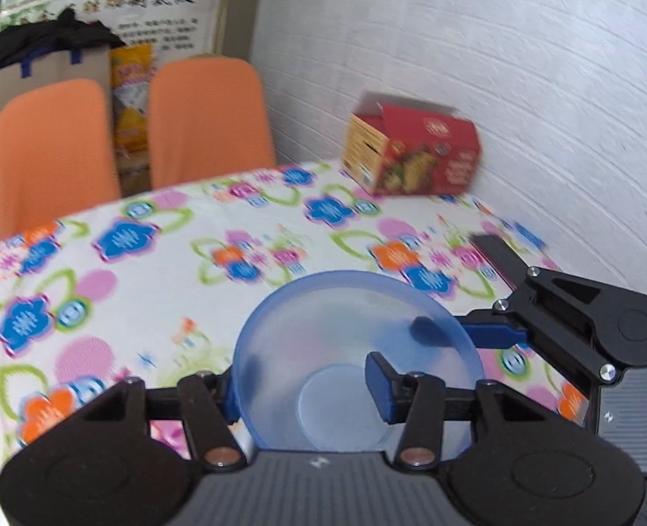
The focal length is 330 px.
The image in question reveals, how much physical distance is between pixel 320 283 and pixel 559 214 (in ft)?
1.842

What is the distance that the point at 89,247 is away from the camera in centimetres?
33.7

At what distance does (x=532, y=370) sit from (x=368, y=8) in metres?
0.871

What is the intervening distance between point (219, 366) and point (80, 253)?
240 millimetres

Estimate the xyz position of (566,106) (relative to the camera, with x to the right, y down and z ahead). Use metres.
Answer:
(0.420, -0.278, 0.414)

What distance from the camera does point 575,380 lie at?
97mm

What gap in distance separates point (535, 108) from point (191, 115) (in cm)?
81.9

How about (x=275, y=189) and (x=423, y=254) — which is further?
(x=275, y=189)

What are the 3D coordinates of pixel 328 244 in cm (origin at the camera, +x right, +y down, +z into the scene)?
(0.7, -2.3, 42.2)

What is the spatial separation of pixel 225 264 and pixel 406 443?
0.326 meters

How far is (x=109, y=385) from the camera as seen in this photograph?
22.1 centimetres

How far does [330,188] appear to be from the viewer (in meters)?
0.541

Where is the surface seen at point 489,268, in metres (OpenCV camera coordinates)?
(0.246, 0.006, 0.450)

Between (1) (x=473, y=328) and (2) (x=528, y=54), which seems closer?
(1) (x=473, y=328)

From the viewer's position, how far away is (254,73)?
86.9 cm

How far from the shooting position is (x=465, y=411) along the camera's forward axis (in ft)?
0.279

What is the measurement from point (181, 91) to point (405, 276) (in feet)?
2.517

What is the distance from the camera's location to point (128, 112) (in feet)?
3.017

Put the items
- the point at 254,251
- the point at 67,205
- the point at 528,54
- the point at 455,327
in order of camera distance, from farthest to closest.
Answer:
1. the point at 67,205
2. the point at 528,54
3. the point at 254,251
4. the point at 455,327

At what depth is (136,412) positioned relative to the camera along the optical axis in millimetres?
69

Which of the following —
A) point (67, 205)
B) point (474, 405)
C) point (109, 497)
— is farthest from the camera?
point (67, 205)

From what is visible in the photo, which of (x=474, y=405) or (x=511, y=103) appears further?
(x=511, y=103)

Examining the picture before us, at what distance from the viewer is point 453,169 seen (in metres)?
0.566
